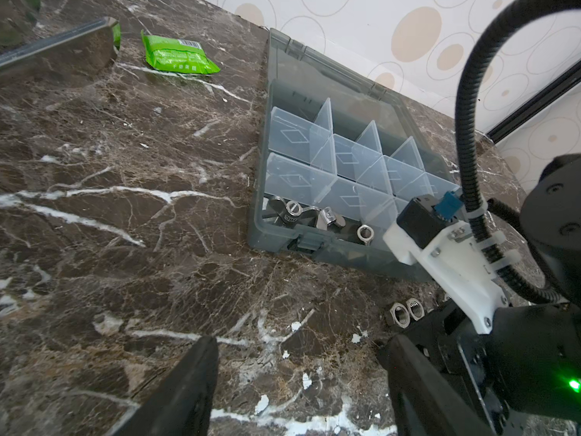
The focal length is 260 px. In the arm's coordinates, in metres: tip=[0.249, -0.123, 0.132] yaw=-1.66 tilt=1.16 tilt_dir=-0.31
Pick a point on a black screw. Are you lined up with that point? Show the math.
Black screw: at (570, 228)
Where the gripper would land, going straight down: (220, 383)
Error right in the image ≈ 0.086 m
Error up in the image ≈ 0.038 m
Image right, in the arm's axes = (cos(yaw), sin(yaw)) = (cos(-1.66), sin(-1.66)) = (-0.089, -0.996)
Image up, in the arm's axes = (-sin(yaw), cos(yaw)) = (0.996, -0.089)
Move = error right * image right + error up * image up = 0.086 * (-0.089, -0.996) + 0.038 * (0.996, -0.089) = (0.030, -0.089) m
Target = tip + move = (0.249, -0.123) + (0.030, -0.089) = (0.279, -0.212) m
Length of the move = sqrt(0.030^2 + (-0.089)^2) = 0.094 m
Lined up (within 0.02 m)? 0.094 >= 0.02, so no
